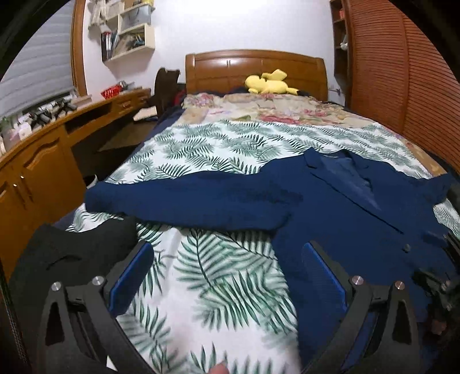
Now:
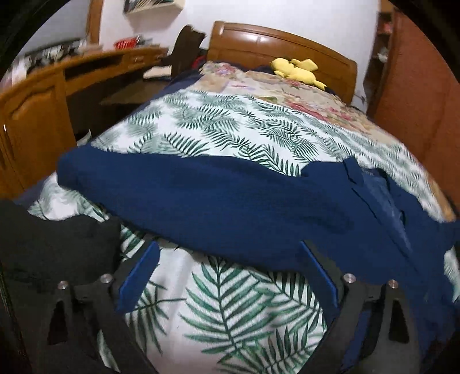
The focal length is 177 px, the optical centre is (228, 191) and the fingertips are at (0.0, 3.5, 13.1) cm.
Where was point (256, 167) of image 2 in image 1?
[221, 174]
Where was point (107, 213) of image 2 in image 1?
[126, 216]
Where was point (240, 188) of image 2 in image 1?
[208, 188]
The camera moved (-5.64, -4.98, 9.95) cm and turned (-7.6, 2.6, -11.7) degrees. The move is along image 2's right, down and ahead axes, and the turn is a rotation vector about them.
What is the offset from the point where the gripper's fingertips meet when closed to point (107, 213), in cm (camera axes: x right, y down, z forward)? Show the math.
Same point in image 1: (126, 216)
Lens distortion: too large to triangulate
Depth by eye ≈ 16.3 cm
Right of the camera ≈ -13.4 cm
Down from the camera ≈ 2.4 cm
From the fingertips = (right, down, depth) - fingertips = (-13.4, 2.4, 16.3) - (0.0, 3.5, 13.1) = (-13.4, -1.1, 3.2) cm
Is that point where the fingertips would close? no
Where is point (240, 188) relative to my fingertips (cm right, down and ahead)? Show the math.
Same point in image 1: (208, 188)
Lens distortion: small
Corrected for the turn = (208, 188) rotated by (7.6, -2.6, 11.7) degrees = (203, 159)
Disparity in x = 203 - 240 = -37 px
Pixels from centre = 203 - 228 = -25 px
Depth = (focal length × move right - pixels from centre × move ahead) / disparity = (177 × (-5.64) - (-25) × 9.95) / (-37) = (-998.28 - (-248.75)) / (-37) = -749.53 / (-37) = 20.3 cm
Right of the camera = (x - centre x) × depth / focal length = (240 - 228) × 20.3 / 177 = 1.4 cm
Down from the camera = (y - centre y) × depth / focal length = (188 - 191) × 20.3 / 177 = -0.3 cm
From the fingertips = (right, down, depth) - fingertips = (1.4, -0.3, 20.3) - (0.0, 3.5, 13.1) = (1.4, -3.8, 7.2) cm
Is that point where the fingertips would close? no
